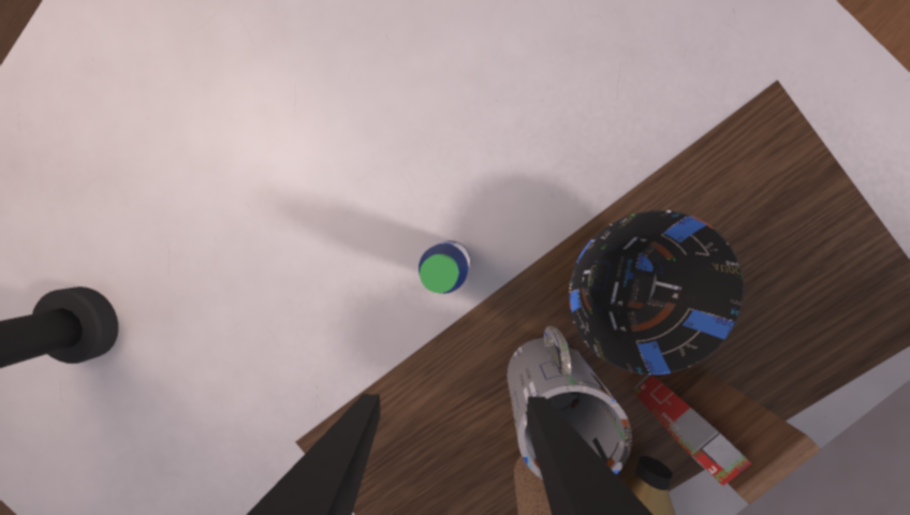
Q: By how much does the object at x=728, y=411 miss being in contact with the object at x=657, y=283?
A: 7 cm
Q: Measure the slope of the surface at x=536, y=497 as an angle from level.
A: 89 degrees
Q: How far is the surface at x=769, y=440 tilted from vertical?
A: 0 degrees
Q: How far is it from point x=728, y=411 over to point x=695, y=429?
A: 6 cm
